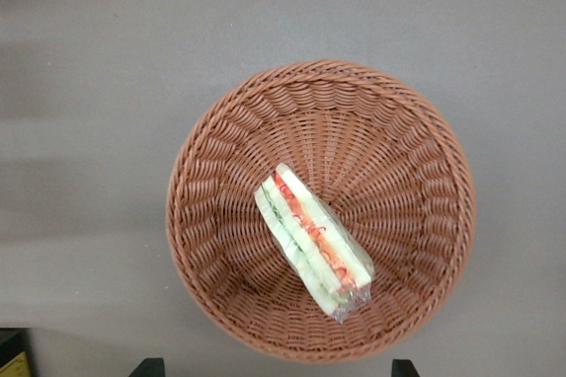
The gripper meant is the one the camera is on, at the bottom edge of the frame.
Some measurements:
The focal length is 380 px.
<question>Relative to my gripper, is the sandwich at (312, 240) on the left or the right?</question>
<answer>Right, that's it.</answer>
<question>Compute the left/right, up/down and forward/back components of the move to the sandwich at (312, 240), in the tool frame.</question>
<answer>It's 1.5 centimetres right, 2.6 centimetres up and 16.8 centimetres forward.</answer>
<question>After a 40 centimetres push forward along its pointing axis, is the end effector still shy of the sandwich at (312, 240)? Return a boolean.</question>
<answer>False</answer>
